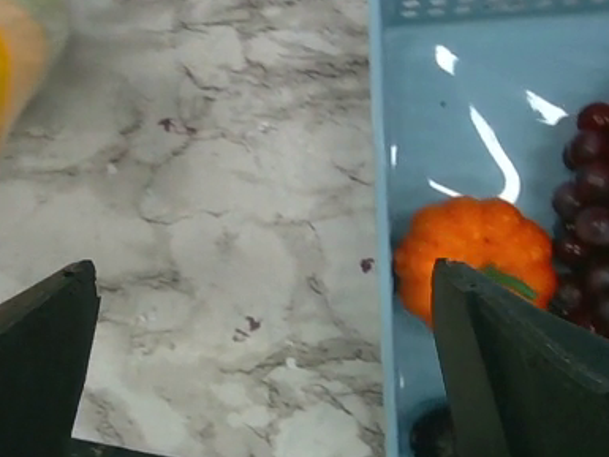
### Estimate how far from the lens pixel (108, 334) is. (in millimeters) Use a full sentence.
Pixel (108, 334) appears at a camera distance of 399 mm.

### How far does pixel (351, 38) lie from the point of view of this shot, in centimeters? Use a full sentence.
Measured from the camera, pixel (351, 38) is 37.4 cm away.

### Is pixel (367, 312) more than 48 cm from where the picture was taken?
no

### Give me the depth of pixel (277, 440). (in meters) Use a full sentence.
The camera sees pixel (277, 440) at a depth of 0.390 m.

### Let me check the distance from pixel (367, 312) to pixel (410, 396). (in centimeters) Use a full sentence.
The distance of pixel (367, 312) from pixel (410, 396) is about 5.5 cm.

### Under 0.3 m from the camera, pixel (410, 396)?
no

